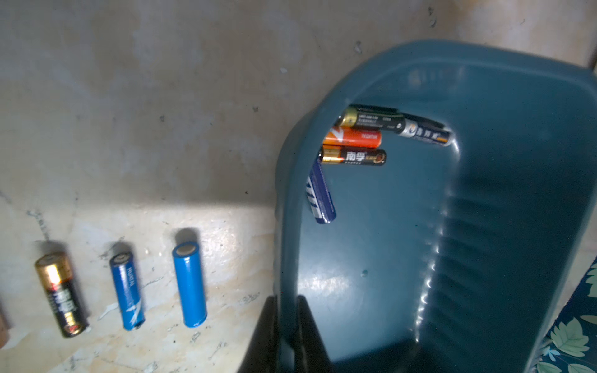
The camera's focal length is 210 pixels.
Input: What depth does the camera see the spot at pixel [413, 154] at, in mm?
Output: ~148mm
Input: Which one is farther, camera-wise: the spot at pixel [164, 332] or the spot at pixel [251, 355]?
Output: The spot at pixel [164, 332]
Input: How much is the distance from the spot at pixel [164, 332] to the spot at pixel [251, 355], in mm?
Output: ~110mm
